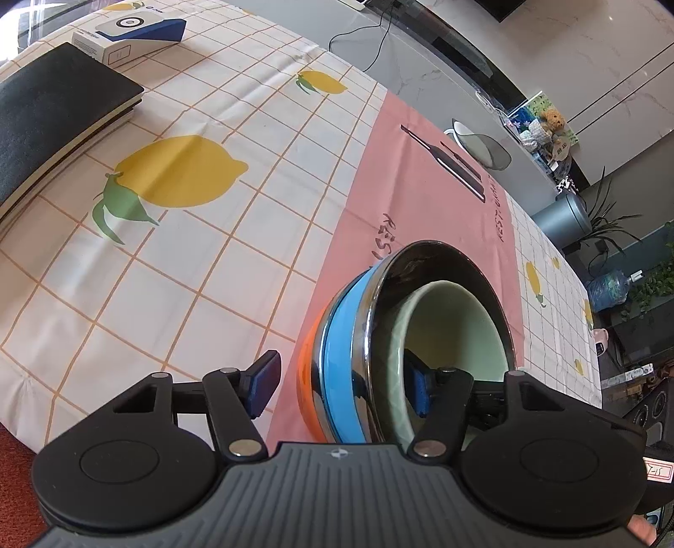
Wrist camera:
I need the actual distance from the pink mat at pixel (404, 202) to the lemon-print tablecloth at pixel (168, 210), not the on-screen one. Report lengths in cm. 23.1 cm
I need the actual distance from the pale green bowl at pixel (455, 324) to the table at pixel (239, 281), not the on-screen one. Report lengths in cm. 13.4 cm
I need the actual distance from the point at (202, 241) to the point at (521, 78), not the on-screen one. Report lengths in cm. 174.4 cm
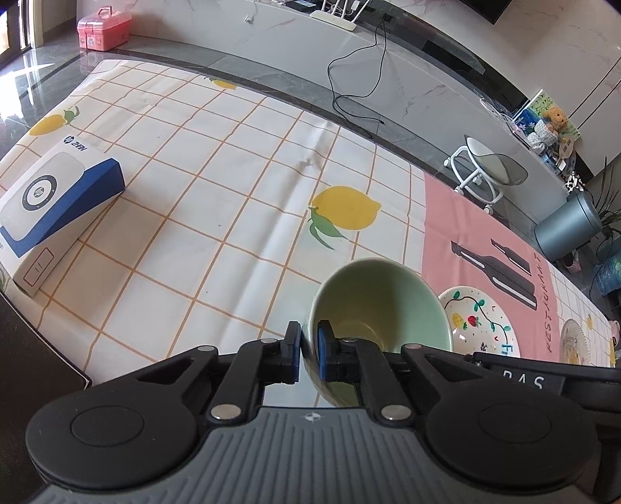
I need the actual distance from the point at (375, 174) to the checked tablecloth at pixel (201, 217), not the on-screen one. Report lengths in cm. 18.4 cm
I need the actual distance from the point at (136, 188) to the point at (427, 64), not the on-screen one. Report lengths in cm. 135.2 cm
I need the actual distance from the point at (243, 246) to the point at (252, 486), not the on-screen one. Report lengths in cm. 17.8 cm
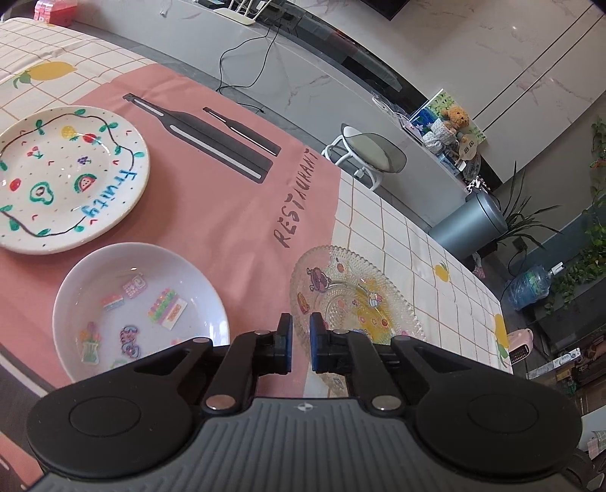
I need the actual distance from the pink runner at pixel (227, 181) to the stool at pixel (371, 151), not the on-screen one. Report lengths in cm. 88.3 cm
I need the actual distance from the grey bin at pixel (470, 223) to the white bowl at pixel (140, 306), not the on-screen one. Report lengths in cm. 140.4 cm
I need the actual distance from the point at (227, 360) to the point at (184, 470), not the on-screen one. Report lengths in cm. 4.5 cm
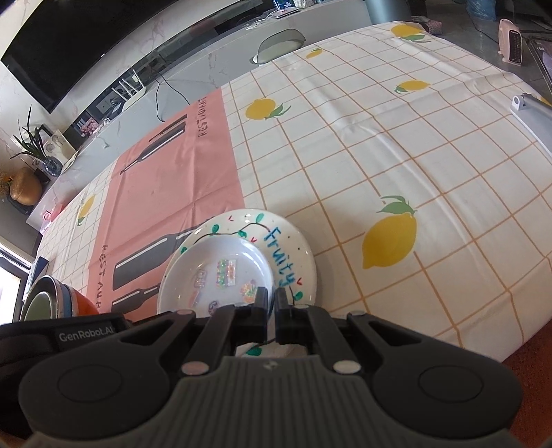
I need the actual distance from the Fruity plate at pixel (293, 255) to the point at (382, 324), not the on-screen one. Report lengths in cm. 11.2 cm
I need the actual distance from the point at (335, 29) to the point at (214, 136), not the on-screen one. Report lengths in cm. 131.9 cm
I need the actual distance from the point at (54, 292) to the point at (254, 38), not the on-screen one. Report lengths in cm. 143.1 cm
